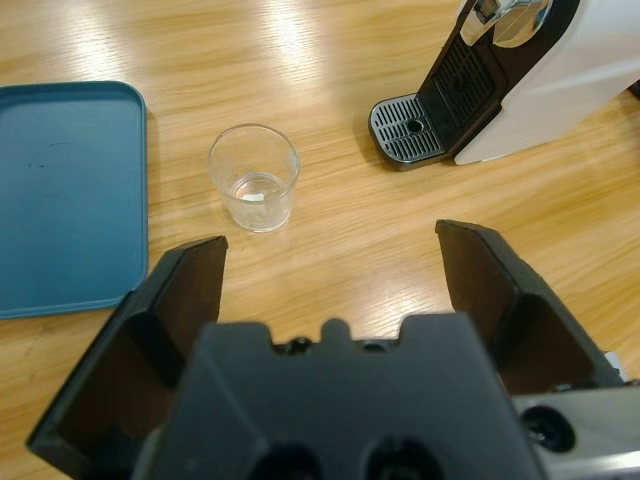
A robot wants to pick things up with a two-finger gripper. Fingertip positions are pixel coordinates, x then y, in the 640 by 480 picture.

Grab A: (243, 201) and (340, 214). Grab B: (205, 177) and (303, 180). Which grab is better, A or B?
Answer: B

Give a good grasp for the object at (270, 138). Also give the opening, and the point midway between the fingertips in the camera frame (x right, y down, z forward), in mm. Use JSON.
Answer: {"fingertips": [[201, 173], [304, 170]], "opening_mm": 90, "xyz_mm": [-64, -79, 267]}

